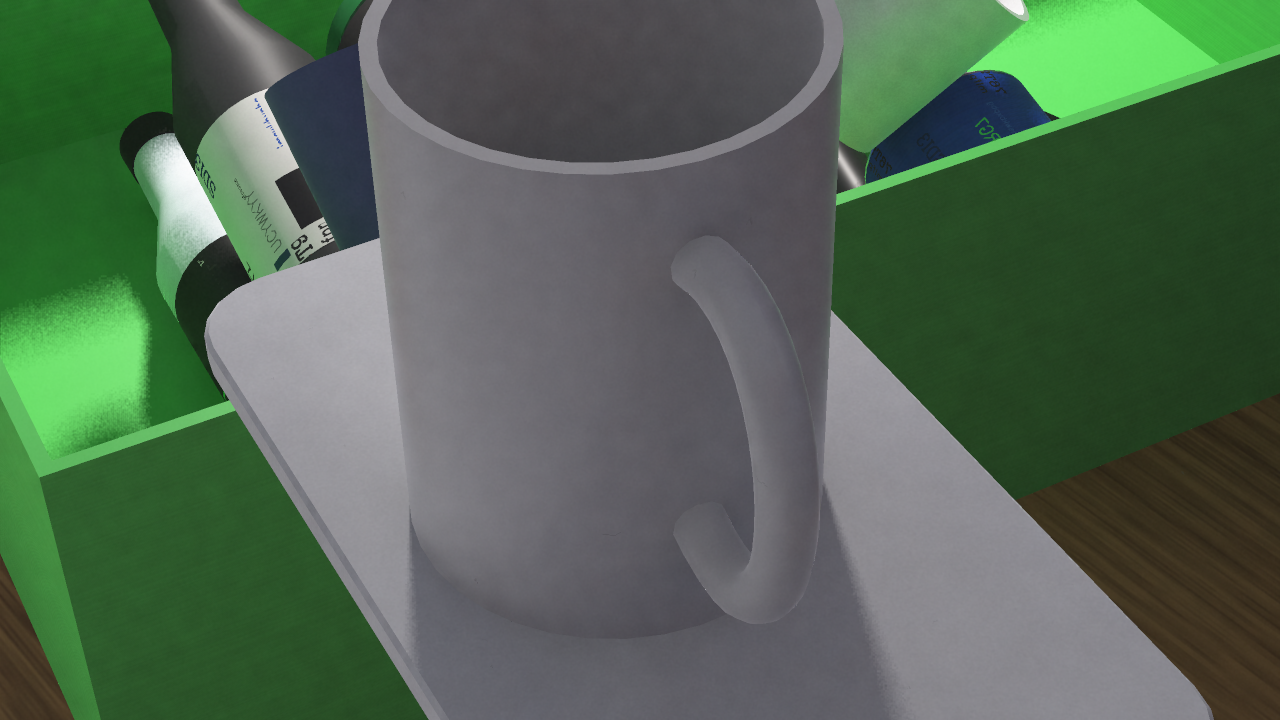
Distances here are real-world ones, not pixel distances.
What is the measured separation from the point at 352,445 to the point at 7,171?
64.5 cm

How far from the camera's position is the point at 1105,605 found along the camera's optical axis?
41.5 centimetres

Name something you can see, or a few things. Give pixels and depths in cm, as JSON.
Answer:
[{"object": "mug", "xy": [608, 298], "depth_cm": 36.1}]

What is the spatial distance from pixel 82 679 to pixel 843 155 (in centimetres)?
42.1

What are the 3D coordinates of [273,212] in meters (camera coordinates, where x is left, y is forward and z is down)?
(0.128, 0.816, -0.052)

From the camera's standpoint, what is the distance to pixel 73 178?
1.041 m

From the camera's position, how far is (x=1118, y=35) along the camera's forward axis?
1.114 m

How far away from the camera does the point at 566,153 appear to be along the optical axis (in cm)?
43.3

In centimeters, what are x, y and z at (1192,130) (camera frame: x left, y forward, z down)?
(-19.0, 80.2, -7.9)

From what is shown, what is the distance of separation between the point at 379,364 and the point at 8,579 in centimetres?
43.5

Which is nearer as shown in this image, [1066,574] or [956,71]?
[1066,574]

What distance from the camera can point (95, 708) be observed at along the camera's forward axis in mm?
721

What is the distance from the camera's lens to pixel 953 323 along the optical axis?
80.1 centimetres

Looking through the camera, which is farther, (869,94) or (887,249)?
(869,94)

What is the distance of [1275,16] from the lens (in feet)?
3.434

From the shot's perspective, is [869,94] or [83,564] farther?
[869,94]

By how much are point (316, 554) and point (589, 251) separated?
0.384 m

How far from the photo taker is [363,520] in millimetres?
435
